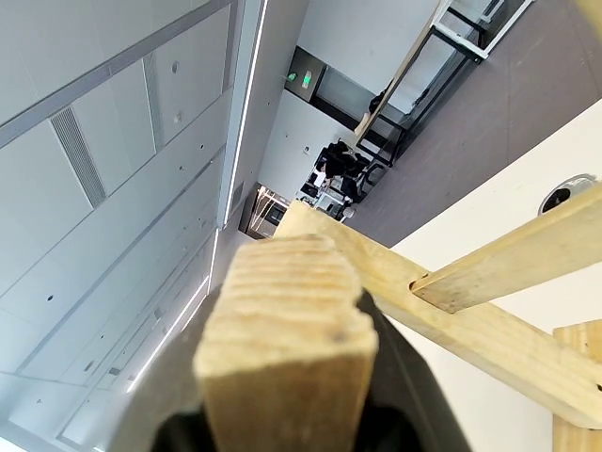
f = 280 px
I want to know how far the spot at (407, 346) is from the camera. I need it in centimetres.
7.2 cm

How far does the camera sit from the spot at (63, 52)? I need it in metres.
1.475 m

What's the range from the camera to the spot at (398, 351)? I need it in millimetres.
67 mm

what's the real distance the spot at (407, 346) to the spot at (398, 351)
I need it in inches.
0.2 in

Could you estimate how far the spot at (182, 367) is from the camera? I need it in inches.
2.5 in

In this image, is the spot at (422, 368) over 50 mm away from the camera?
Yep

